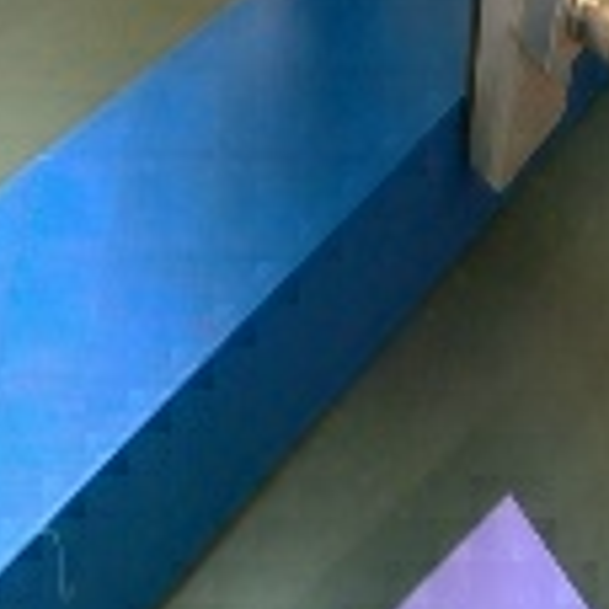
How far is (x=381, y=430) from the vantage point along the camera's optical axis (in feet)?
0.493

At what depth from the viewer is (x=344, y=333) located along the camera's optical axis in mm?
135

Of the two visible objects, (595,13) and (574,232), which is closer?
(595,13)

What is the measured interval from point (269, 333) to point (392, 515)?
0.138 feet

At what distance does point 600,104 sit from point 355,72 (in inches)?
3.15

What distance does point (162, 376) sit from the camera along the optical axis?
0.106 meters

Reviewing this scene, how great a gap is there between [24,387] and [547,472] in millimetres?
88

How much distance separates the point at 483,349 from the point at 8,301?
0.279 feet

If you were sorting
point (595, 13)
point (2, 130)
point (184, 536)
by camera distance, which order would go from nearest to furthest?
point (595, 13) → point (184, 536) → point (2, 130)

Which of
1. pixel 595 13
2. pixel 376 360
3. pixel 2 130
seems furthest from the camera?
pixel 2 130

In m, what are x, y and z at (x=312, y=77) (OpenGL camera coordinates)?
(0.001, 0.026, -0.127)

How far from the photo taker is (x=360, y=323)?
13.8cm

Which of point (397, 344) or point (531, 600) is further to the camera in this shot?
point (397, 344)

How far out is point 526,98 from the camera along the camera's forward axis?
12.0 centimetres

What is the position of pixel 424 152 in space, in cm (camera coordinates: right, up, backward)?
(1.8, 1.7, -12.3)

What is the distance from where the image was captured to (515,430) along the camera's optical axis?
14.9 centimetres

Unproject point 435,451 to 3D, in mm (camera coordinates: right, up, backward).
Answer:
(23, -19, -148)

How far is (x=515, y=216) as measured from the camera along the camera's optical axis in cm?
16.9

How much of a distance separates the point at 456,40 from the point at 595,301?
0.055 metres

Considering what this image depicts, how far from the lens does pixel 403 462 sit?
14.8cm

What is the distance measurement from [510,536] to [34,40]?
0.455ft

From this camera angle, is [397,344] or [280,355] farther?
[397,344]

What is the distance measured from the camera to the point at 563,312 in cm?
15.9
